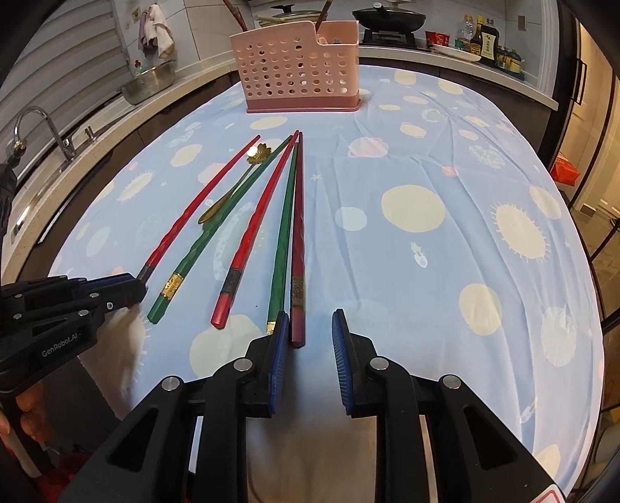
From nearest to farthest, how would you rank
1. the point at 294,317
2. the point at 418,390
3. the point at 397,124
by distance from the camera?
the point at 418,390, the point at 294,317, the point at 397,124

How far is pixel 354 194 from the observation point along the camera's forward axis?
0.602 feet

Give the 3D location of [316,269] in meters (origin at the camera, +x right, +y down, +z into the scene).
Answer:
(0.003, 0.006, 0.147)

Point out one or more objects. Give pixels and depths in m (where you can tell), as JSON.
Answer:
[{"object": "green chopstick", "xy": [283, 231], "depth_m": 0.167}, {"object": "dark maroon chopstick", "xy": [297, 247], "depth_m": 0.156}, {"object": "stove pan", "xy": [387, 17]}, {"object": "faucet", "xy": [57, 137]}]

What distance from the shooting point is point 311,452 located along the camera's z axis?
0.087 meters

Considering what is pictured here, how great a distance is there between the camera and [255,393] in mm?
67

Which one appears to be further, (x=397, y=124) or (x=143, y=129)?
(x=143, y=129)

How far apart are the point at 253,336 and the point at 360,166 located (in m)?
0.170

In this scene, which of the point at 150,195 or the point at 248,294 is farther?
the point at 150,195

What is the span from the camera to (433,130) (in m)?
0.247

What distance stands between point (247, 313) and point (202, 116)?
429 mm

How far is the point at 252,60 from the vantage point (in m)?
0.253

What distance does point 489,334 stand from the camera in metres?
0.107

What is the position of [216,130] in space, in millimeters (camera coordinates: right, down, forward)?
(-144, -195, 304)

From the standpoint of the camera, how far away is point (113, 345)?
12.5 cm

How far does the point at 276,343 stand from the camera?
9.4 centimetres

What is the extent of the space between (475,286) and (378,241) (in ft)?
0.238

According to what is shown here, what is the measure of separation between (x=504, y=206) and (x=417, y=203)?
3.70 inches
